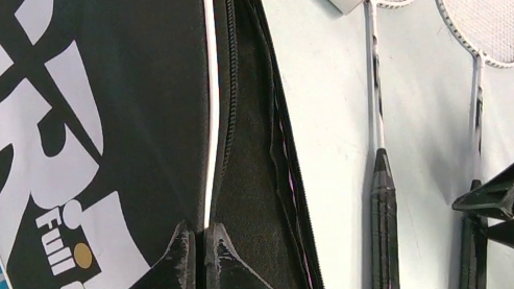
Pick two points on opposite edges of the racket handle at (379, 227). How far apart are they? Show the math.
Actual size ≈ 2.5 cm
Edge pixels: (371, 227), (396, 227)
Apparent size = 396 - 371 = 25 px
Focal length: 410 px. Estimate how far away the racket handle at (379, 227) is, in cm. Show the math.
Distance = focal length × actual size / apparent size = 410 × 2.5 / 25 = 41.0 cm
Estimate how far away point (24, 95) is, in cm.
25.0
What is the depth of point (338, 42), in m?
0.490
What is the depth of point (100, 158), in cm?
21.4
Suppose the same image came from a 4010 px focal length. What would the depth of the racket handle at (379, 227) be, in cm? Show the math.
Distance = focal length × actual size / apparent size = 4010 × 2.5 / 25 = 401.0 cm
